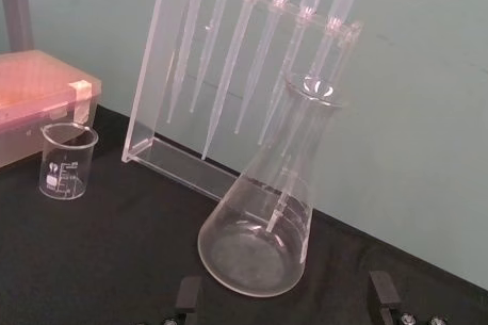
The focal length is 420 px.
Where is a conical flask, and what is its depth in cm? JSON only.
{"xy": [253, 240], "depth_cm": 33.6}
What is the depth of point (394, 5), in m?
0.566
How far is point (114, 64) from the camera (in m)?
0.758
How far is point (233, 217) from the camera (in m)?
0.331
